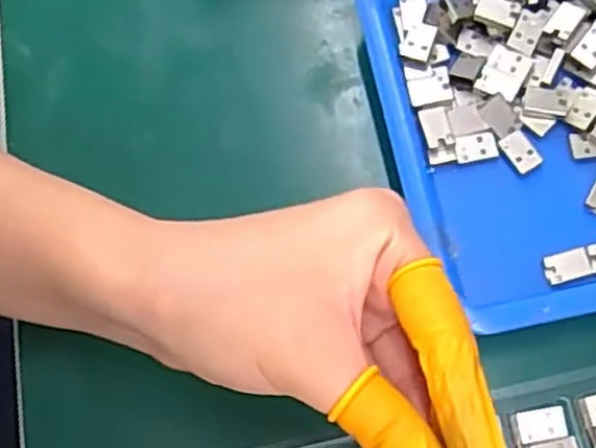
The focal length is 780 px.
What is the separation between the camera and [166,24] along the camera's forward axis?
378 millimetres

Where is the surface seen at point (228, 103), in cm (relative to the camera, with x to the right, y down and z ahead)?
(-2.9, -5.1, 35.4)

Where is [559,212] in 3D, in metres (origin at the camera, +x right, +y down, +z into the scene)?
(0.108, -0.005, 0.313)

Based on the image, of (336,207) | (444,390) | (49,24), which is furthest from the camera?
(49,24)

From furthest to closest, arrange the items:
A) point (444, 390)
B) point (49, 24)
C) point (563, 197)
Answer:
point (49, 24)
point (563, 197)
point (444, 390)

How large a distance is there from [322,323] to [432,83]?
6.18 inches

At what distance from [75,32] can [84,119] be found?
0.046 meters

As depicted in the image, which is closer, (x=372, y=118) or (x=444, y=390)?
(x=444, y=390)

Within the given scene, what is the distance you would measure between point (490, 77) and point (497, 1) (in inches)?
1.41

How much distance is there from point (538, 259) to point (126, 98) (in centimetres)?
19.0

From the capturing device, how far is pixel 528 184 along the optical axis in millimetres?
320

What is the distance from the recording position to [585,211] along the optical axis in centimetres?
31.2

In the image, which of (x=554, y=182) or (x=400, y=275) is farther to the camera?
(x=554, y=182)

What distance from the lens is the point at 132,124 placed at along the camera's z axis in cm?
35.2

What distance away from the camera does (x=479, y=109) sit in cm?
32.8

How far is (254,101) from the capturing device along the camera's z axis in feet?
1.160

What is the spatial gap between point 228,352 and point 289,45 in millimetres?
186

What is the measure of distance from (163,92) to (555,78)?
17.1cm

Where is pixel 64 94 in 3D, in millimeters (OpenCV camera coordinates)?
(-100, -55, 361)

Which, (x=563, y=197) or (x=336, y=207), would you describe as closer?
(x=336, y=207)

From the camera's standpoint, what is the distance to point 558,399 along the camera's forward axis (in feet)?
0.930

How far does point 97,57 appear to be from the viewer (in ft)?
1.211

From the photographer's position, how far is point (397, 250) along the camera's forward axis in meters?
0.219
